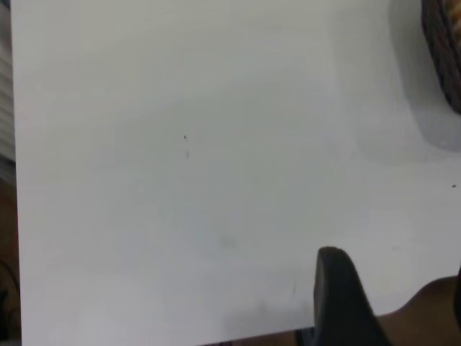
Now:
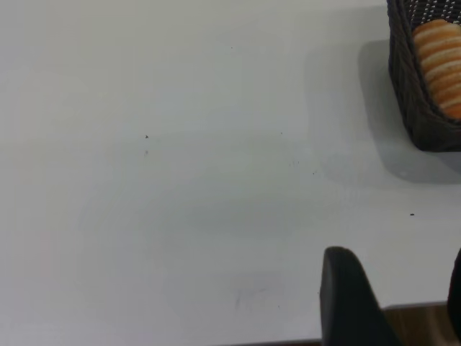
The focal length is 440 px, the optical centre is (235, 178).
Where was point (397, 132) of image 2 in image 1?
[434, 96]
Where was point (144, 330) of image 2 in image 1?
[212, 321]
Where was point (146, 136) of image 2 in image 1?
[182, 135]
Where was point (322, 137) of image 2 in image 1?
[356, 112]
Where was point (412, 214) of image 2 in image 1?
[453, 185]
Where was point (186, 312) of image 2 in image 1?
[246, 302]
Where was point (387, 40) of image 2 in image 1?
out of view
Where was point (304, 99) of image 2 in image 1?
[334, 72]
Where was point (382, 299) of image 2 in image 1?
[428, 273]
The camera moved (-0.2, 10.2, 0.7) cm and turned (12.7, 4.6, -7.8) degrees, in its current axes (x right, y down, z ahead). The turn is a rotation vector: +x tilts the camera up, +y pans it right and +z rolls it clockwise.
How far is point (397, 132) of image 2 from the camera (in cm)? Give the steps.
Same point in image 1: (434, 96)
Lens distortion: small
Without the rotation = (434, 96) rotated by (-12.7, -4.6, 7.8) degrees = (393, 219)
Disparity in y = 219 - 132 = 87 px
Pixels from centre = 219 - 178 = 41 px
Depth = (focal length · move down - pixels from centre · move ahead) / disparity = (440 · 10.2 - 41 · 0.7) / 87 = (4488 - 28.7) / 87 = 4459.3 / 87 = 51.3 cm
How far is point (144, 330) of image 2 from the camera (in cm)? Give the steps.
Same point in image 1: (212, 321)
Lens distortion: small
Without the rotation = (212, 321) rotated by (-12.7, -4.6, 7.8) degrees = (143, 433)
Disparity in y = 433 - 330 = 103 px
Pixels from centre = 433 - 178 = 255 px
Depth = (focal length · move down - pixels from centre · move ahead) / disparity = (440 · 10.2 - 255 · 0.7) / 103 = (4488 - 178.5) / 103 = 4309.5 / 103 = 41.8 cm
